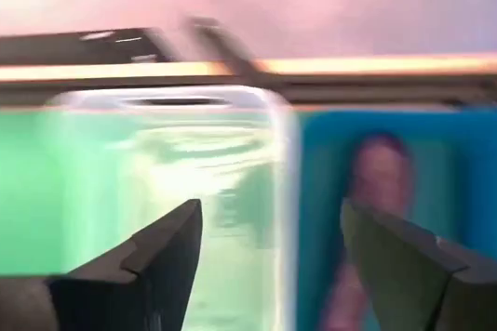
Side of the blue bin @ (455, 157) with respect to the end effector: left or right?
It's right for the blue bin.
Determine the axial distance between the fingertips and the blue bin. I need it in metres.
Roughly 0.114 m ahead of the tips.
